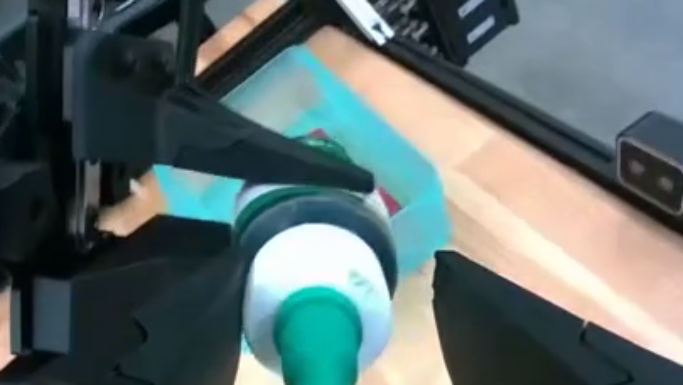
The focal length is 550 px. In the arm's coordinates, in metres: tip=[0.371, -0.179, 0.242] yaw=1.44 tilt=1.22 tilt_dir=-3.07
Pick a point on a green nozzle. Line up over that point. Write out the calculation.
Green nozzle: pixel (317, 350)
Where the gripper would land: (337, 273)
Offset right in the image ≈ 0.002 m
Offset up in the image ≈ -0.025 m
Image right, in the arm's axes = (cos(yaw), sin(yaw)) = (cos(1.44), sin(1.44)) = (0.130, 0.991)
Image up, in the arm's axes = (-sin(yaw), cos(yaw)) = (-0.991, 0.130)
Move = offset right × image right + offset up × image up = 0.002 × (0.130, 0.991) + (-0.025) × (-0.991, 0.130) = (0.025, -0.001) m
Goal = tip + move = (0.371, -0.179) + (0.025, -0.001) = (0.396, -0.180) m
Length of the move = √(0.025² + (-0.001)²) = 0.025 m
Lined up already (within 0.02 m)? 0.025 ≥ 0.02, so no
